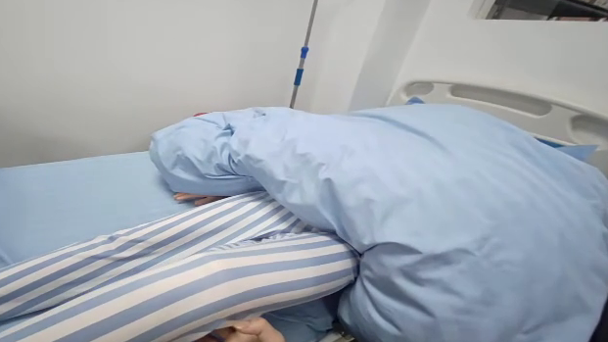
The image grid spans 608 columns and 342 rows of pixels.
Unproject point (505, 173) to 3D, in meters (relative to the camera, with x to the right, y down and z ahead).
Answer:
(0.307, 0.006, 0.529)

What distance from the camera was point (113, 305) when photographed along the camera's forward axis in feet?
0.860

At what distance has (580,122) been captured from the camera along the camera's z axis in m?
1.239

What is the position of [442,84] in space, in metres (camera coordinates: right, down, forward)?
(0.602, -0.508, 1.477)

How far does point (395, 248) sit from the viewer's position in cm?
42.8

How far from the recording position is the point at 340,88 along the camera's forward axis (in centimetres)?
159.4

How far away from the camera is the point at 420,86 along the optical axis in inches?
61.35

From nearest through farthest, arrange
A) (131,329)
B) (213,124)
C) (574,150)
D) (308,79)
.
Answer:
(131,329), (213,124), (574,150), (308,79)

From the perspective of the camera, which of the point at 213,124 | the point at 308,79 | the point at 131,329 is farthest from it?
the point at 308,79

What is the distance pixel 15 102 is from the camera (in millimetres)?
1286

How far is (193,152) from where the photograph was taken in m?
0.689

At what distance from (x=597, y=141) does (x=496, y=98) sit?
0.368 m

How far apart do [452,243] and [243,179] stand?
444 millimetres

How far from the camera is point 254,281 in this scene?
12.89 inches

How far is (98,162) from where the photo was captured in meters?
0.896

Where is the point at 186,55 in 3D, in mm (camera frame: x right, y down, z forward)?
(-579, -743, 1419)

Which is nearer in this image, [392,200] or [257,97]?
[392,200]

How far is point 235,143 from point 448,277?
48.4 centimetres

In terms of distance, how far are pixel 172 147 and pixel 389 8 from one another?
122.8cm

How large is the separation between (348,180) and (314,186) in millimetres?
63

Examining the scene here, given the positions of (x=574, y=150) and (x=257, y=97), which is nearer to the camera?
(x=574, y=150)

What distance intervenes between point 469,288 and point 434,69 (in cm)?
136.6

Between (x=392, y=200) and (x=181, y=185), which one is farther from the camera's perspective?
(x=181, y=185)
